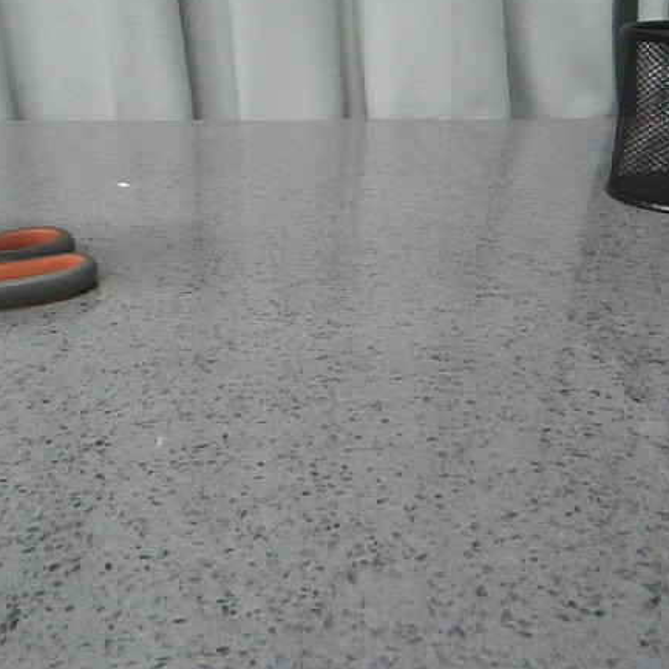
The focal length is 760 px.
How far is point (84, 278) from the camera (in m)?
0.328
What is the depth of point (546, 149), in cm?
72.4
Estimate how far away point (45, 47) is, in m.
0.694
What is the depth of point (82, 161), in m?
0.727
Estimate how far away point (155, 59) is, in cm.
65.1
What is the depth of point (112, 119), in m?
0.707
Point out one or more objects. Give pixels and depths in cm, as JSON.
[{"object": "grey curtain backdrop", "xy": [110, 23], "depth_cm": 63.9}]
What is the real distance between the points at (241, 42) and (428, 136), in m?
0.183
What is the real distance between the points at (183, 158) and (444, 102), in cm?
23.8
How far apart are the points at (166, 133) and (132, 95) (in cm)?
4.3
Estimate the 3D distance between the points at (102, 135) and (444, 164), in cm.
32.1
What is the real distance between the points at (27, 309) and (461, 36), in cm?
45.6
